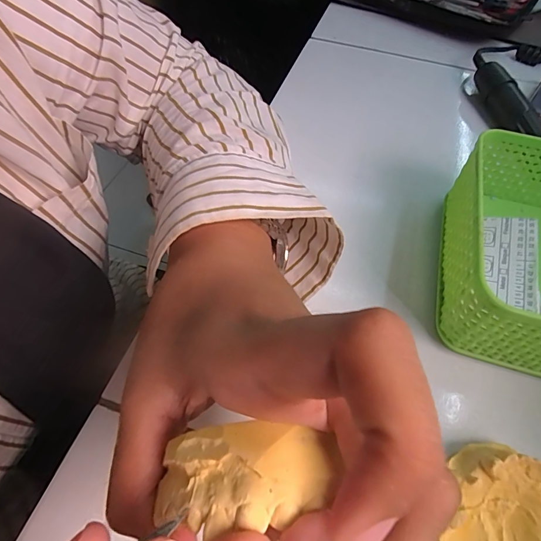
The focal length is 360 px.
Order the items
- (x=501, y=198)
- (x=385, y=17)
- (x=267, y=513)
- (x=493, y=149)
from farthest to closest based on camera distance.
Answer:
(x=385, y=17) > (x=501, y=198) > (x=493, y=149) > (x=267, y=513)

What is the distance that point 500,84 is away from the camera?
0.969 ft

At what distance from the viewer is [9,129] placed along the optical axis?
7.06 inches

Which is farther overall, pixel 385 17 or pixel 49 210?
pixel 385 17

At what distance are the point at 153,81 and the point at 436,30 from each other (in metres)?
0.346

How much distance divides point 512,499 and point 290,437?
0.449 ft

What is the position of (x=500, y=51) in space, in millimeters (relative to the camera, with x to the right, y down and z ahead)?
(255, -242, 360)

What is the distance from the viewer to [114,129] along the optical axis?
0.249 m

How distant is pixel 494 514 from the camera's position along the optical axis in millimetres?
165

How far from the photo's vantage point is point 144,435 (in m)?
0.118

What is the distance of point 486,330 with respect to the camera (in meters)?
0.174

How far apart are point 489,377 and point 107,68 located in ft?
0.940

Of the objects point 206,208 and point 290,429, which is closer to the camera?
point 290,429

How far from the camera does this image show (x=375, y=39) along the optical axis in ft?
1.453

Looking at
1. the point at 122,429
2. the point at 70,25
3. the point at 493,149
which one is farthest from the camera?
the point at 493,149

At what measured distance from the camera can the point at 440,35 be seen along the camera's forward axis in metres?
0.391

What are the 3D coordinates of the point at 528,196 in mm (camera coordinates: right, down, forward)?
(187, -54, 242)

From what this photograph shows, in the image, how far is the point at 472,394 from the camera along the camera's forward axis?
19.4cm

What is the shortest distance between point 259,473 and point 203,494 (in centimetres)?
1.5

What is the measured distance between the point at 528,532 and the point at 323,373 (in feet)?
0.537

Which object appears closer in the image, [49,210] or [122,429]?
[122,429]

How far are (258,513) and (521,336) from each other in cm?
14.8

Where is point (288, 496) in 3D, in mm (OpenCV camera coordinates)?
(5, 55, 95)
